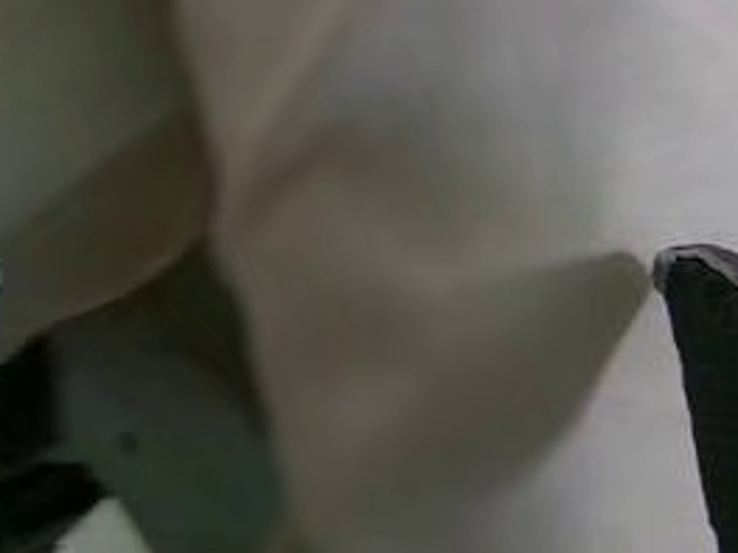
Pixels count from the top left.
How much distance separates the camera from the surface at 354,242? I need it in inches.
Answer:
Its depth is about 4.8 inches.
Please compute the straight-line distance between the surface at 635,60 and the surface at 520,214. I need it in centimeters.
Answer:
Approximately 1.9 centimeters.
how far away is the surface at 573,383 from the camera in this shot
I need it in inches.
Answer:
Its depth is about 4.6 inches.
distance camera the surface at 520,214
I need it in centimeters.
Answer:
Depth: 11.4 centimeters.
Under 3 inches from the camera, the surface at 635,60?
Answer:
No
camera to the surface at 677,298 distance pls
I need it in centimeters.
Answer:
The camera is 10.7 centimeters from the surface at 677,298.
